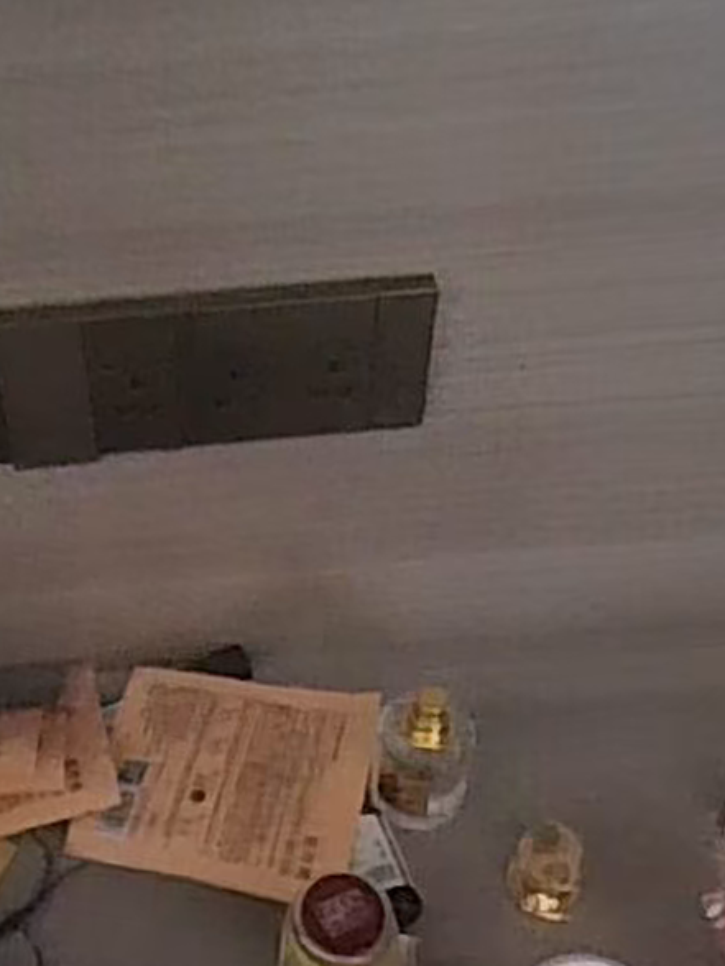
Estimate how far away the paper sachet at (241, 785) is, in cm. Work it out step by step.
Endpoints: (108, 721), (371, 779)
Real span ≈ 12.4 cm
Span in the image = √((371 - 108)² + (779 - 721)²) = 269 px
Focal length ≈ 1240 px
Depth = focal length · real span / span in the image = 1240 · 12.4 / 269 = 57.2 cm
